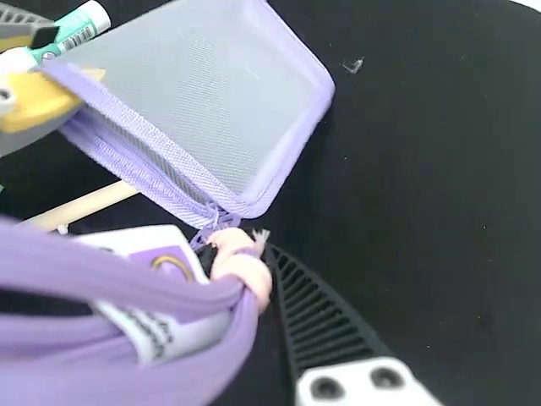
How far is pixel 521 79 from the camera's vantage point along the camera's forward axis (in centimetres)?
40.5

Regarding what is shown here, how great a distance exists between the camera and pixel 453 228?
33.5 cm

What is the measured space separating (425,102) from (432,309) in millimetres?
185

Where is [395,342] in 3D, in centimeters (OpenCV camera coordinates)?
(9.9, 11.0, 29.4)

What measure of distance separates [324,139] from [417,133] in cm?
9.5

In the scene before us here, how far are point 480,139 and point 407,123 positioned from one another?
83 millimetres

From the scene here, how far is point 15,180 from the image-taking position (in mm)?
240

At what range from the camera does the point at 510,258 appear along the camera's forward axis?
0.35m

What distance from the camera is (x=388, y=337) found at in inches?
11.55

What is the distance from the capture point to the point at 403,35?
370 millimetres

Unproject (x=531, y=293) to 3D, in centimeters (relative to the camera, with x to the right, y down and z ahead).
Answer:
(23.8, 8.5, 34.5)

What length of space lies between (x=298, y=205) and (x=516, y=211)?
0.721 ft

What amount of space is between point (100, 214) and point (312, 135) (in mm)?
171

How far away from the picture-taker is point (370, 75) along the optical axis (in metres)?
0.35

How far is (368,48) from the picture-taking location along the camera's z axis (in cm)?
35.3

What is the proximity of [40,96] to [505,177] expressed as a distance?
38.3cm

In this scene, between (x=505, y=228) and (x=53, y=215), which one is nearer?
(x=53, y=215)

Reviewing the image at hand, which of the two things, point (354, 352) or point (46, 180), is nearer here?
point (354, 352)

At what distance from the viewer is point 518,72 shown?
406 millimetres

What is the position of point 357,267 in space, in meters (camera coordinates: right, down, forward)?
(0.071, 0.054, 0.297)

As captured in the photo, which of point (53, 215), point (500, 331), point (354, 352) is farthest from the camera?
point (500, 331)

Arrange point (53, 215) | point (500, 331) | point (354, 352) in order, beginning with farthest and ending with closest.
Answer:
point (500, 331), point (53, 215), point (354, 352)

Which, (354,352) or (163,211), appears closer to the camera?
(354,352)
